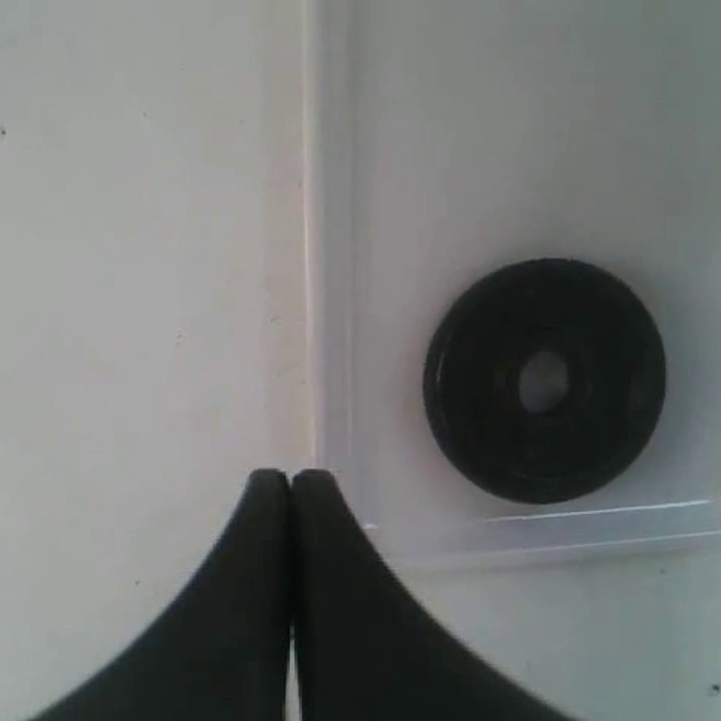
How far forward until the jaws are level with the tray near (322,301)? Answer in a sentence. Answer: Along where the gripper points, the separation between its tips and the tray near (322,301) is 160 mm.
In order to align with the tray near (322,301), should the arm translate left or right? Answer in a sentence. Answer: Horizontally, the tray near (322,301) is offset from the gripper to the right.
